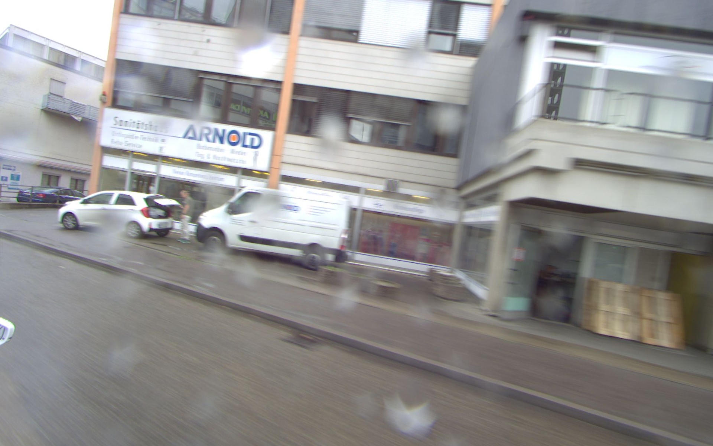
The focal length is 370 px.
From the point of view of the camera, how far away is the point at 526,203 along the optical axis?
8.14 m

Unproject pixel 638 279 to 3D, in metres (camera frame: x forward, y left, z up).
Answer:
(8.84, -6.75, -1.08)

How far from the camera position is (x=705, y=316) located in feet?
28.2

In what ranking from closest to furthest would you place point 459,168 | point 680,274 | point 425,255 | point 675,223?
point 675,223 < point 680,274 < point 459,168 < point 425,255

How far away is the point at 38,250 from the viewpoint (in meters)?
9.00

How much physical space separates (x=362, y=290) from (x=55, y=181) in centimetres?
2822

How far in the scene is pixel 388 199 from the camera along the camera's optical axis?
46.4ft

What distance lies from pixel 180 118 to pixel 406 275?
10914mm

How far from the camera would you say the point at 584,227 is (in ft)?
29.2

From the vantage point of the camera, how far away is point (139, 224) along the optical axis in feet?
39.7

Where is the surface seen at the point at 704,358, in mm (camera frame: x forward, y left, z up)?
(7963, -7523, -2611)

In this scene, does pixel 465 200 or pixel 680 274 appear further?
pixel 465 200

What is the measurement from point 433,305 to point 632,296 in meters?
4.61

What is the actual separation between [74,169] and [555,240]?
36221 millimetres

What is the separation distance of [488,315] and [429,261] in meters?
6.06

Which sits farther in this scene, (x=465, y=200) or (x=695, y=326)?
(x=465, y=200)

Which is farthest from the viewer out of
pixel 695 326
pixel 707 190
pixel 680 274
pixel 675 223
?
pixel 680 274

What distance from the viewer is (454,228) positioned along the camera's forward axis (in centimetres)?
1416

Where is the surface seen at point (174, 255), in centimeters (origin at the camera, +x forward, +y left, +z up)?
(1001, 501, -60)

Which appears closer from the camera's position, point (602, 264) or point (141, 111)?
point (602, 264)

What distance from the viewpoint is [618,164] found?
21.7 ft

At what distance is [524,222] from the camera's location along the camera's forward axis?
9.02 m

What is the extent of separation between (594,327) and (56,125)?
3802cm
